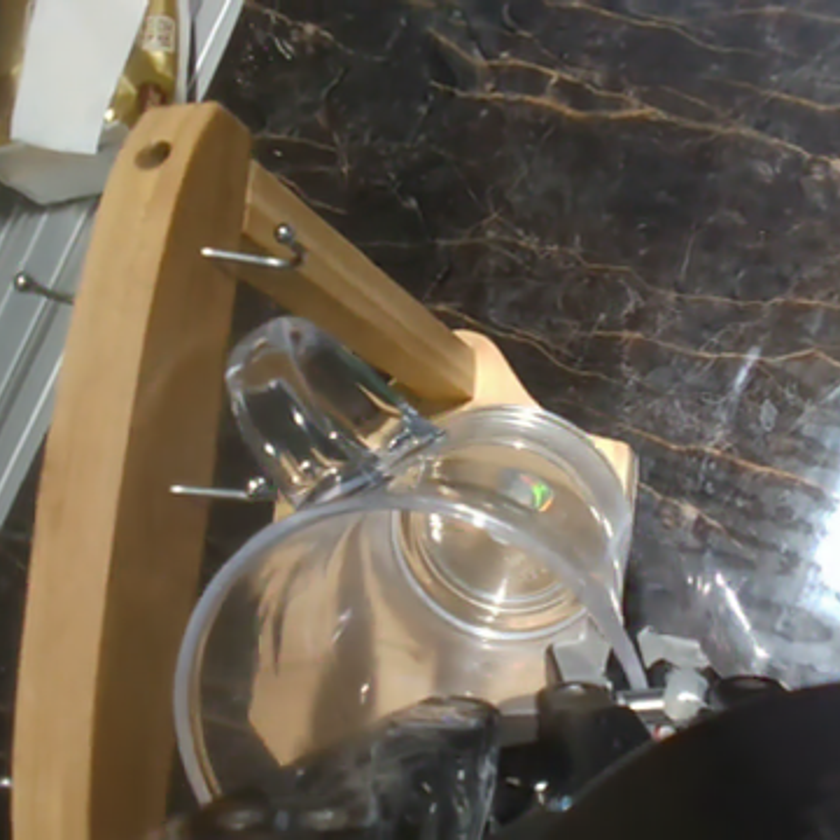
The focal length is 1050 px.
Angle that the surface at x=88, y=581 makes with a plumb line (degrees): 81
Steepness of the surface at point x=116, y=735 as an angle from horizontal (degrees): 89
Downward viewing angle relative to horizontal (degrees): 65
